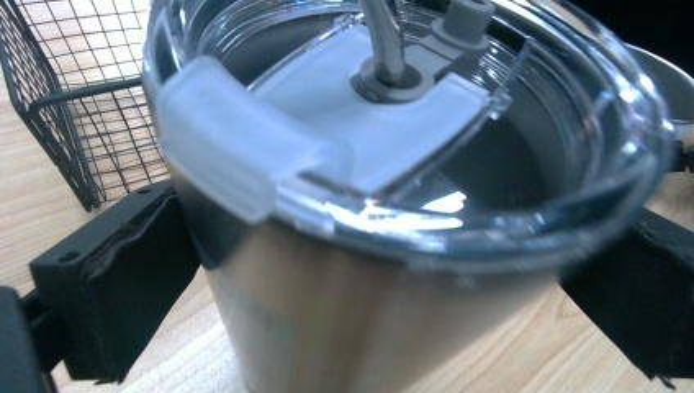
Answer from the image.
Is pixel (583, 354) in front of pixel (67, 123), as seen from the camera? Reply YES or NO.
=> YES
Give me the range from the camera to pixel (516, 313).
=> 210 millimeters
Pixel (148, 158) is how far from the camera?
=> 243 millimeters
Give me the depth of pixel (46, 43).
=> 306 millimeters
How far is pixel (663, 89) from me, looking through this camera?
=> 222 millimeters
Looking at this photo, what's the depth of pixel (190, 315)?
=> 185 millimeters
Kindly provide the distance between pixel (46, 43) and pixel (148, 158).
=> 175 millimeters
